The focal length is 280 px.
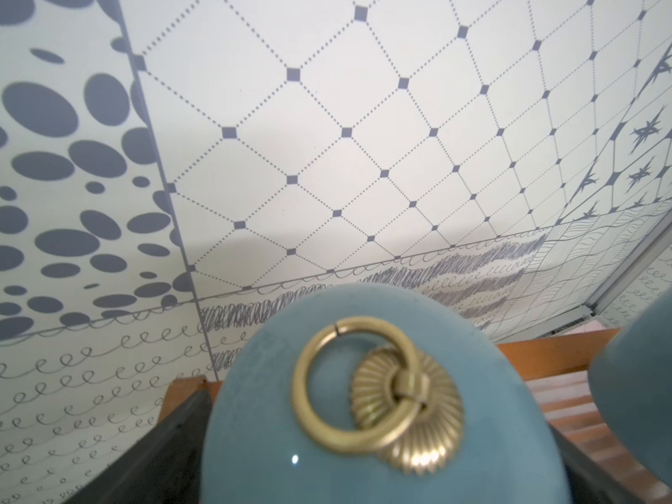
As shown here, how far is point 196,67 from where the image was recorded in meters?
0.13

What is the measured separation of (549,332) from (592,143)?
45.3 cm

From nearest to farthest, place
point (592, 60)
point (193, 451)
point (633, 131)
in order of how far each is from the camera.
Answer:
point (193, 451) < point (592, 60) < point (633, 131)

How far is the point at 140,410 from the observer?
0.26 meters

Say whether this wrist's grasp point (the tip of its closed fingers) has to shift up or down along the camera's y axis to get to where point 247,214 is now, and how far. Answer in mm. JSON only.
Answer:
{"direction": "up", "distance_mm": 71}

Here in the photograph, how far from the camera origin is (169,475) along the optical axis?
7.8cm

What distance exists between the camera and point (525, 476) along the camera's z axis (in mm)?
53

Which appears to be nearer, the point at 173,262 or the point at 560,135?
the point at 173,262

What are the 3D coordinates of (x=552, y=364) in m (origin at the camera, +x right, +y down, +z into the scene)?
(0.130, 0.063, 0.164)

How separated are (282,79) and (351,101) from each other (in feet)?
0.13

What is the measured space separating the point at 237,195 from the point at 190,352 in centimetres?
14.2

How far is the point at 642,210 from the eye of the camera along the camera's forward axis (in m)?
0.44

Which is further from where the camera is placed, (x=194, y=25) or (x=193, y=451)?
(x=194, y=25)

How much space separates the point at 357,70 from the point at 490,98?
0.11 m

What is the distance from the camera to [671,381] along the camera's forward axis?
4.45 inches

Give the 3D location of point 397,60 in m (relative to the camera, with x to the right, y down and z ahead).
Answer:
(0.035, -0.103, 0.158)

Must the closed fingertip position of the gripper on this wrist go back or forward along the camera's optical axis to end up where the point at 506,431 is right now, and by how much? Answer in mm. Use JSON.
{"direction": "back", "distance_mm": 40}

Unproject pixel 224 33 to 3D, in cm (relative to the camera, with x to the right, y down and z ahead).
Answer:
(-4.9, -9.0, 12.5)

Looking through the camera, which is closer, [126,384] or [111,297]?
[111,297]

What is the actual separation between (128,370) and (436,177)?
0.913ft

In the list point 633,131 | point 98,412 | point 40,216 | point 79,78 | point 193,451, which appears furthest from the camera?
point 633,131

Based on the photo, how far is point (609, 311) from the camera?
63.9cm

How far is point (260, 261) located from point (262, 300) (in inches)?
1.61

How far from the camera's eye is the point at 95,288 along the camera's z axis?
177 mm

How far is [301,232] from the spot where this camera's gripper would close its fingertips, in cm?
13.1

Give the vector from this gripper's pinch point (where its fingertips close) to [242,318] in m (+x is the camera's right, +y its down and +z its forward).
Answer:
(-0.081, 0.003, 0.143)

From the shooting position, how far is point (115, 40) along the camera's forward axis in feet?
0.38
